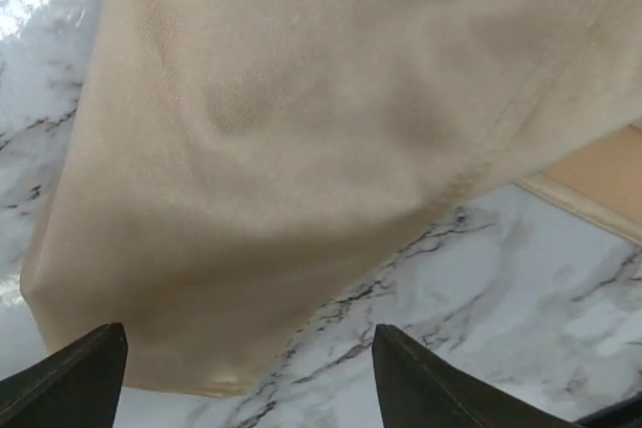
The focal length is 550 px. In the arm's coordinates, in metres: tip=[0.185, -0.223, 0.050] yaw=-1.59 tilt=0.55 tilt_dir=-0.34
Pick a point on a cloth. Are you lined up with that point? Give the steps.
Cloth: at (303, 90)
Going straight down, the gripper lands at: (239, 313)
Offset right in the picture ≈ 0.015 m
Offset up in the picture ≈ 0.063 m
Picture right, in the arm's axes = (cos(yaw), sin(yaw)) = (cos(-1.59), sin(-1.59)) = (-0.019, -1.000)
Picture up, in the arm's axes = (-sin(yaw), cos(yaw)) = (1.000, -0.019)
Move = offset right × picture right + offset up × picture up = 0.015 × (-0.019, -1.000) + 0.063 × (1.000, -0.019) = (0.063, -0.016) m
Target = tip + move = (0.185, -0.223) + (0.063, -0.016) = (0.248, -0.239) m
Distance to move = √(0.063² + (-0.016)²) = 0.065 m
Lined up (within 0.02 m)? 0.065 ≥ 0.02, so no
